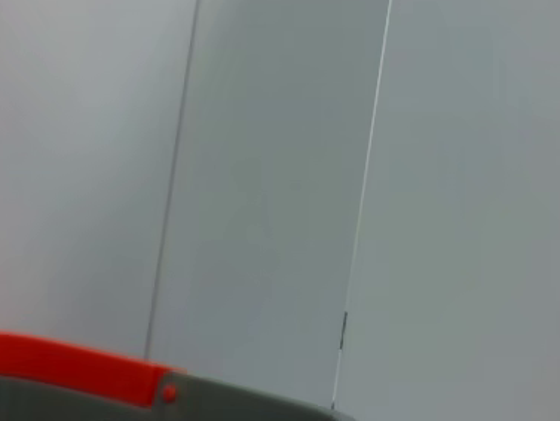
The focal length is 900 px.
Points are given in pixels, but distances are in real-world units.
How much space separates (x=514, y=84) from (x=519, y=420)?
1.140 feet

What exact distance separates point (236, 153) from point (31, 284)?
0.831 ft

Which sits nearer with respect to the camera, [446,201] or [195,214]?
[195,214]

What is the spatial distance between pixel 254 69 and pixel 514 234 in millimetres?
345

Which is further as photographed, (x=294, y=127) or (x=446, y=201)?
(x=446, y=201)

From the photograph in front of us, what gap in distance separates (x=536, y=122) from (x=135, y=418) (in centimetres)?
62.0

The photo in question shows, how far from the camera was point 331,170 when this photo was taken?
3.131ft

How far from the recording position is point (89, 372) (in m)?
0.499

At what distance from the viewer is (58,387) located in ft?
1.656

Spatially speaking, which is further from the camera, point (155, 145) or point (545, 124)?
point (545, 124)

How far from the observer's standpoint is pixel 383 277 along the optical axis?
1018 mm

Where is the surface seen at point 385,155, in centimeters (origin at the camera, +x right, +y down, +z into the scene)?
(11.9, -6.2, 103.2)

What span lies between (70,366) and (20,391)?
0.114ft

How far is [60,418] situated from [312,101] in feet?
1.567

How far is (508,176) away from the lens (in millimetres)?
963

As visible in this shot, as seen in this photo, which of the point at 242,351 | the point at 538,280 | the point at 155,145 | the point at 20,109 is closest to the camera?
the point at 20,109

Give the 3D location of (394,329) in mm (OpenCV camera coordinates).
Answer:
(126, 132, 1006)

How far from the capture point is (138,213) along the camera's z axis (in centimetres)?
66.8

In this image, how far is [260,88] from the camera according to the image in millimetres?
801

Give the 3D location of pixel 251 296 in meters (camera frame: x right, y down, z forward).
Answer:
(-0.026, 0.079, 0.829)

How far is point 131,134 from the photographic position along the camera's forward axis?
0.649 m

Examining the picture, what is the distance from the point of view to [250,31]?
2.544ft

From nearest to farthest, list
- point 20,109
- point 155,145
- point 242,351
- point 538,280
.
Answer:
point 20,109 < point 155,145 < point 242,351 < point 538,280
